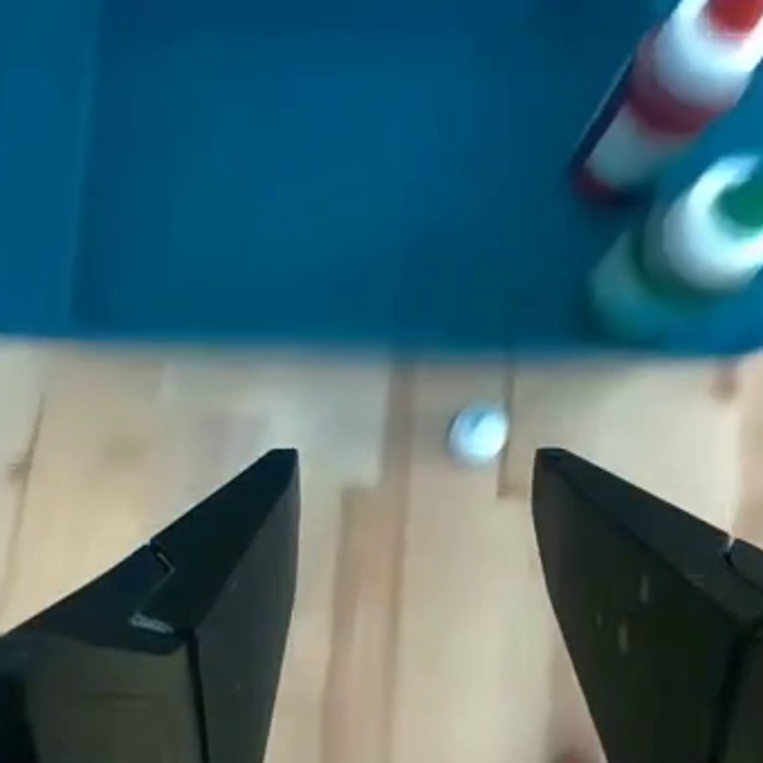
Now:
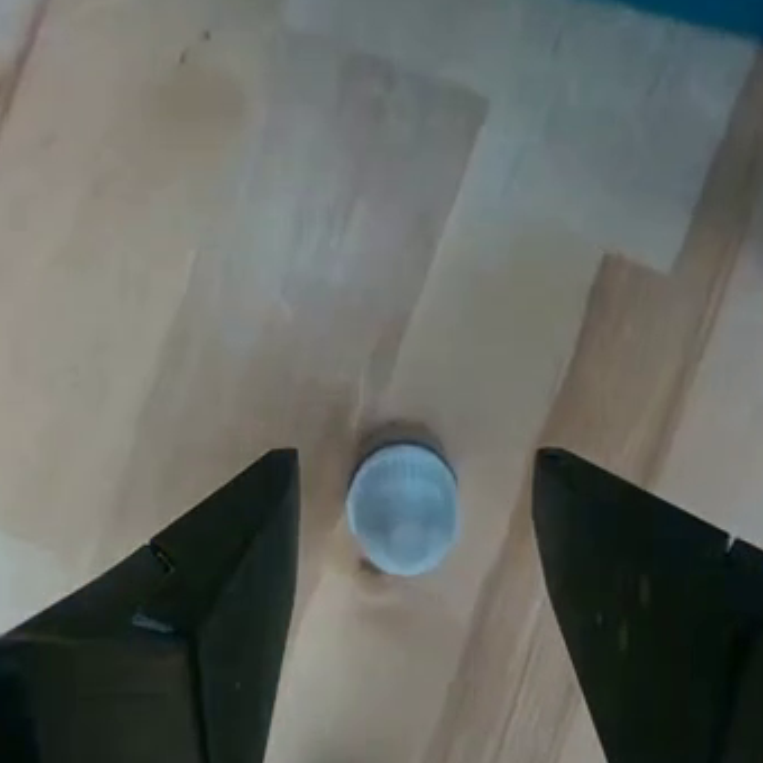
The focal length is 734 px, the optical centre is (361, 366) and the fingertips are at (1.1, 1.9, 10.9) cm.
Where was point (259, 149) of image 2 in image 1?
[159, 471]
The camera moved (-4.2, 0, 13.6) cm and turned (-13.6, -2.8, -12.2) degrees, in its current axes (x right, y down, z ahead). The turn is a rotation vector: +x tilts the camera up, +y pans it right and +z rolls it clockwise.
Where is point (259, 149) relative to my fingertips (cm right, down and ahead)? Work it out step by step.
Same point in image 1: (159, 471)
Lens distortion: small
Corrected for the turn = (159, 471) rotated by (13.6, 2.8, 12.2) degrees = (198, 256)
Disparity in y = 256 - 149 = 107 px
Pixels from centre = 256 - 366 = -110 px
Depth = (focal length * move down - pixels from centre * move ahead) / disparity = (734 * 0 - (-110) * 13.6) / 107 = (0 - (-1496)) / 107 = 1496 / 107 = 14.0 cm
Right of the camera = (x - centre x) * depth / focal length = (259 - 361) * 14.0 / 734 = -1.9 cm
Down from the camera = (y - centre y) * depth / focal length = (149 - 366) * 14.0 / 734 = -4.1 cm
From the fingertips = (right, down, depth) - fingertips = (-1.9, -4.1, 14.0) - (1.1, 1.9, 10.9) = (-3.0, -6.0, 3.1) cm
Is that point where the fingertips would close? no
